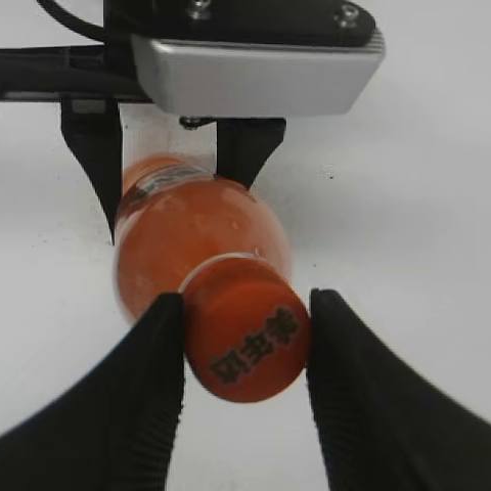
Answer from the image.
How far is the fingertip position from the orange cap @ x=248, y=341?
1.0 centimetres
